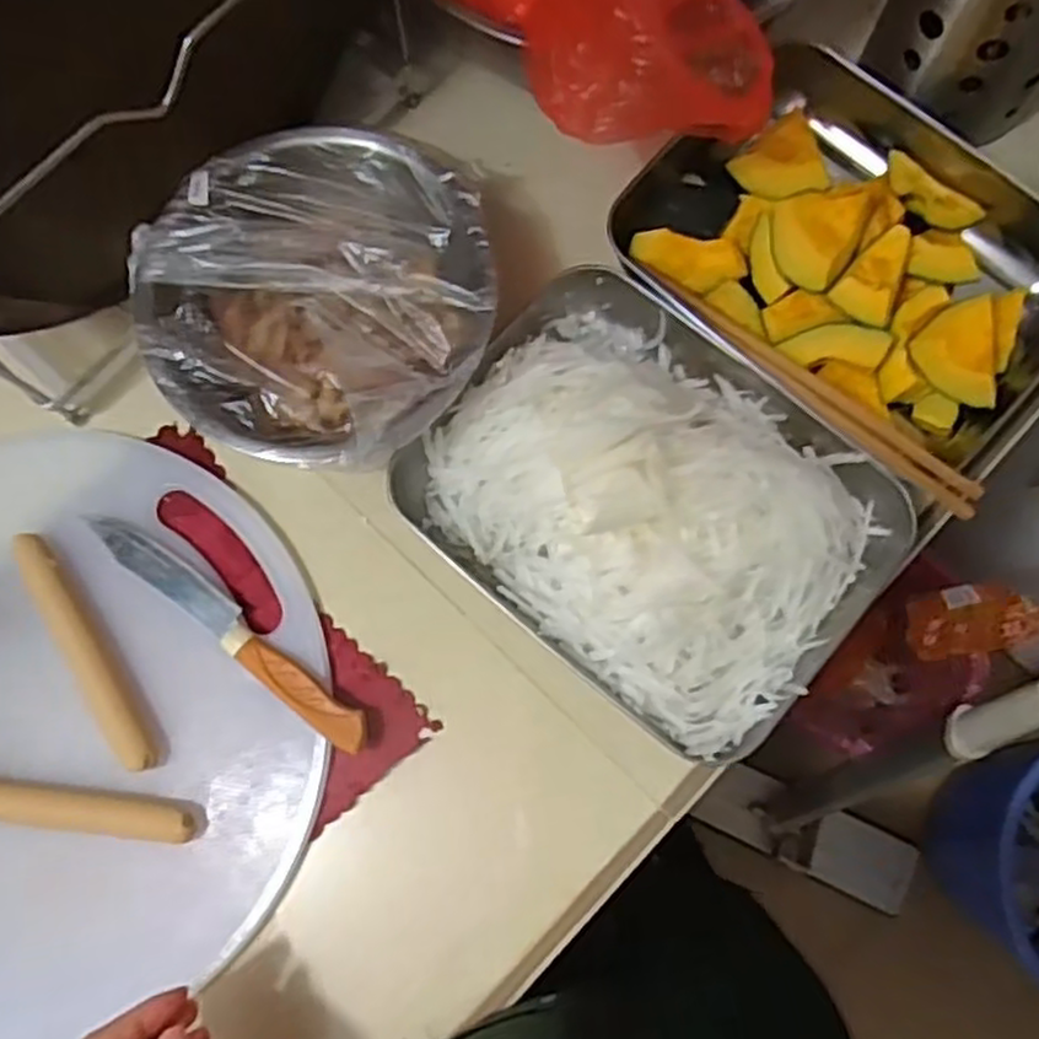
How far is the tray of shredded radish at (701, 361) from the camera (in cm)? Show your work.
Edges: (477, 366), (834, 650)
Actual size ~ 25.7 cm
Size in the image = sqrt((834 - 477)**2 + (650 - 366)**2) = 456 px
Focal length ~ 860 px
Depth = focal length * actual size / size in the image = 860 * 25.7 / 456 = 48.5 cm
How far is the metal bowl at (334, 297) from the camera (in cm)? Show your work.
Edges: (128, 297), (497, 297)
Actual size ~ 21.6 cm
Size in the image = 497 - 128 = 369 px
Depth = focal length * actual size / size in the image = 860 * 21.6 / 369 = 50.3 cm
